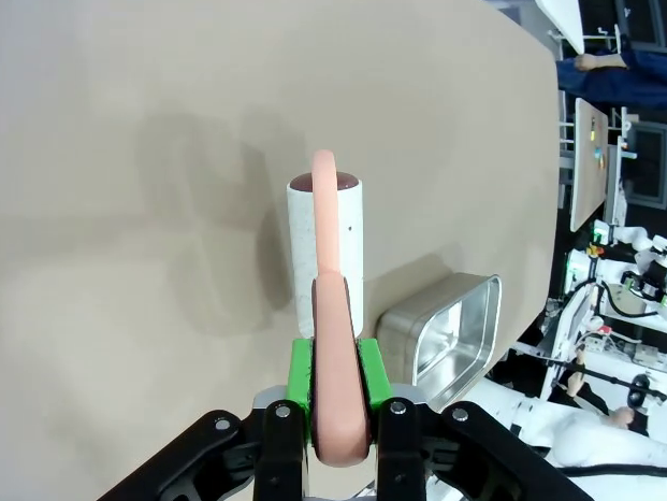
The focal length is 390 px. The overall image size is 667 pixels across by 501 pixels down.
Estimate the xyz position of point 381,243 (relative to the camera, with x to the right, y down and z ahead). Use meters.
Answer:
(0.044, -0.006, 0.352)

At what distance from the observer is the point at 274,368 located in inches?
11.29

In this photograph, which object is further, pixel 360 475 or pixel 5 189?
pixel 360 475

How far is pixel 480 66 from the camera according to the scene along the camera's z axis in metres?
0.443

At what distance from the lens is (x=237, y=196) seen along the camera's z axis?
24.2 centimetres

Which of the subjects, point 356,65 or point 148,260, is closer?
point 148,260

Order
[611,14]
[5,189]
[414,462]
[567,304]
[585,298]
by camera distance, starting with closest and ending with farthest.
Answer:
[414,462], [5,189], [567,304], [585,298], [611,14]

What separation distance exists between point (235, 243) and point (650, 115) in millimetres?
4609

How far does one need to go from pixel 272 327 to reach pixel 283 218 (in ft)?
0.260

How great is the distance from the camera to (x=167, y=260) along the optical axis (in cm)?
21.5

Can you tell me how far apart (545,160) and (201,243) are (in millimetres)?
699

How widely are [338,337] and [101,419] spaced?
6.60 inches

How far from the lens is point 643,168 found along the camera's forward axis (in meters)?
3.251

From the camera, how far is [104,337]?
0.192m

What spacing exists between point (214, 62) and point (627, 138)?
4.635 meters

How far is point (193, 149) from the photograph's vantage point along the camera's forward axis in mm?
215

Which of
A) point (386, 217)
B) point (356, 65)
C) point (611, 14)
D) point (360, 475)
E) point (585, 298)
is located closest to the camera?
point (356, 65)

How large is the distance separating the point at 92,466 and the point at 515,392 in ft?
2.808

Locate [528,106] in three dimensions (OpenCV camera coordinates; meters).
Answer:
(0.337, -0.249, 0.585)

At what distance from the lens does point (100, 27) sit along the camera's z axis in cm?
15.9

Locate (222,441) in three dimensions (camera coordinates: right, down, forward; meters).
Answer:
(-0.030, 0.052, 0.094)

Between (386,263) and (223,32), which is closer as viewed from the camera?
(223,32)

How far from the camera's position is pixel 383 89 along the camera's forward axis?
320 mm
